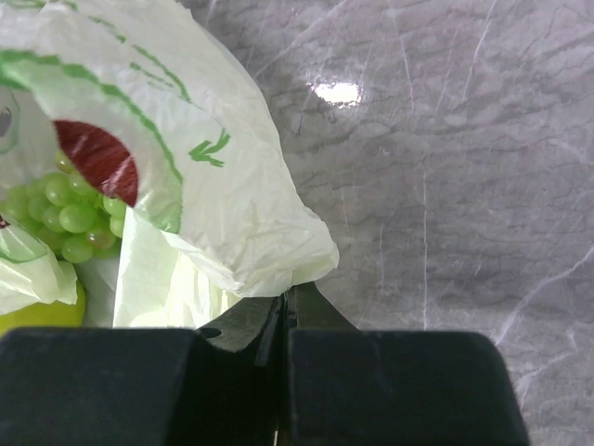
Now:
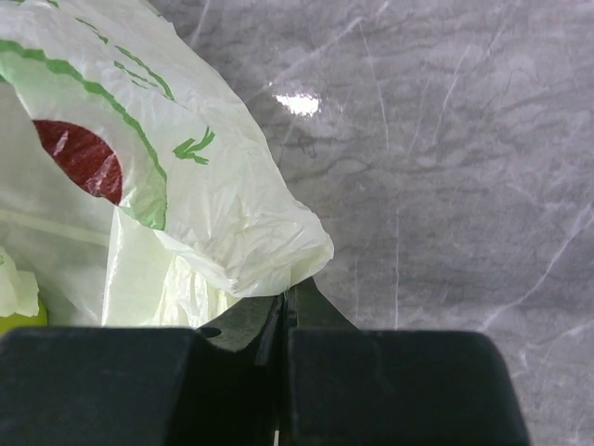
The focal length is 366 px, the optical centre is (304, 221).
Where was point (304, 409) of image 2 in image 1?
on the gripper
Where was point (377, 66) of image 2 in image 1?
[399, 18]
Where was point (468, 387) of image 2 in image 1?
on the gripper
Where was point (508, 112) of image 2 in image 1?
[550, 58]
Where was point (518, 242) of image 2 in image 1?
[564, 207]
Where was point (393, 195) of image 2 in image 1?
[420, 159]
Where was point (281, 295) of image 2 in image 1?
on the gripper
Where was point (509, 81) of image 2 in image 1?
[552, 21]
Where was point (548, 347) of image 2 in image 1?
out of view
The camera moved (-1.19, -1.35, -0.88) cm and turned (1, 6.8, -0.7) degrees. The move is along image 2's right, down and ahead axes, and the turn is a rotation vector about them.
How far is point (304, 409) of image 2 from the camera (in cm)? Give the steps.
In image 1: it moves with the camera, so can't triangulate
Depth ≈ 3.0 cm
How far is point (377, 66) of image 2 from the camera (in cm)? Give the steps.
In image 1: (399, 18)
Lens distortion: small
With the camera's turn undone = (399, 18) rotated by (-1, -6.8, 0.7) degrees = (355, 32)
Shift in y = 32 - 66 = -34 px
Pixels from centre = 32 - 221 = -189 px
Depth = (focal length × move down - pixels from centre × move ahead) / shift = (366 × (-1.35) - (-189) × (-0.88)) / (-34) = (-494.1 - 166.32) / (-34) = -660.42 / (-34) = 19.4 cm
